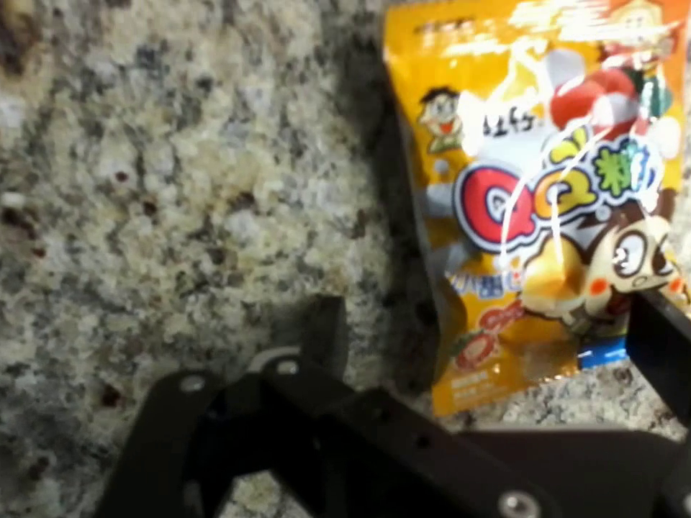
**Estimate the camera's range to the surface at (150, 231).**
14.6cm

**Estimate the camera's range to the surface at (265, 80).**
13.9cm

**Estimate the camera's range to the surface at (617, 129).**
12.7cm

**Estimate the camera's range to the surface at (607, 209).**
13.2cm

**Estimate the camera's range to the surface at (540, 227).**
13.2cm

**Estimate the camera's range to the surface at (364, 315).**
15.9cm

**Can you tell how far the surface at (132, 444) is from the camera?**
9.4cm

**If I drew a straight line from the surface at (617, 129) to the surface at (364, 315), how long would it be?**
8.6cm

